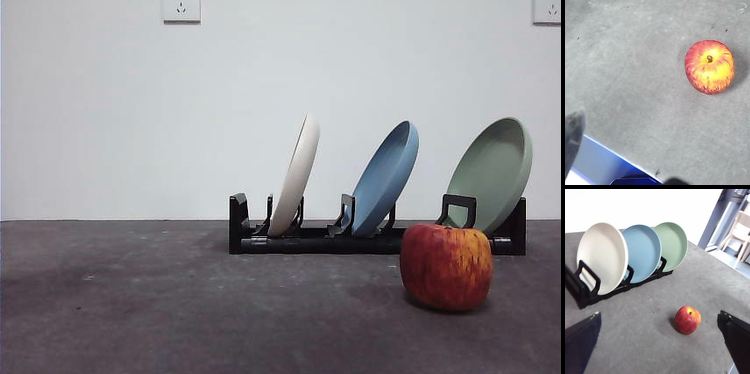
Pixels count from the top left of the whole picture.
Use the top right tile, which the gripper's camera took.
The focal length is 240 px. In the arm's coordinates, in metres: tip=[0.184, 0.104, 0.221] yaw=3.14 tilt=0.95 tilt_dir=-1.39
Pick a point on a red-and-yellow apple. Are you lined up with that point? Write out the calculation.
Red-and-yellow apple: at (710, 66)
Going straight down, the gripper lands at: (710, 176)
Error right in the image ≈ 0.017 m
Error up in the image ≈ 0.122 m
Image right, in the arm's axes = (cos(yaw), sin(yaw)) = (cos(3.14), sin(3.14)) = (-1.000, 0.002)
Image up, in the arm's axes = (-sin(yaw), cos(yaw)) = (-0.002, -1.000)
Move = error right × image right + error up × image up = 0.017 × (-1.000, 0.002) + 0.122 × (-0.002, -1.000) = (-0.017, -0.122) m
Goal = tip + move = (0.184, 0.104) + (-0.017, -0.122) = (0.167, -0.018) m
Distance to move = √((-0.017)² + (-0.122)²) = 0.123 m
Lined up (within 0.02 m)? 0.123 ≥ 0.02, so no
